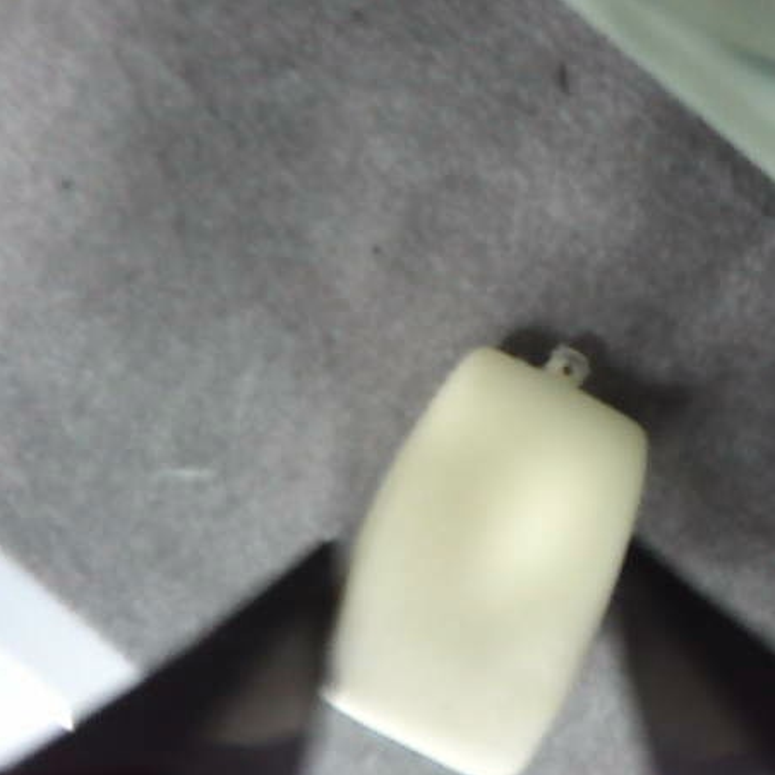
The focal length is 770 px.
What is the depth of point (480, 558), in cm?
10.0
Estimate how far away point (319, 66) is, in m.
0.133
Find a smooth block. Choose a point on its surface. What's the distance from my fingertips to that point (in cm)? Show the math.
Where the fingertips would meet: at (479, 563), depth ≈ 12.3 cm
Smooth block: at (496, 534), depth ≈ 10.0 cm
Forward = object depth - fingertip depth = 10.0 - 12.3 = -2.3 cm
Right of the fingertips ≈ 0.2 cm
Down from the fingertips ≈ -0.9 cm
Total distance = √(forward² + right² + down²) = √((-2.3)² + 0.2² + (-0.9)²) = 2.5 cm
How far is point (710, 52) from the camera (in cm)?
7.3
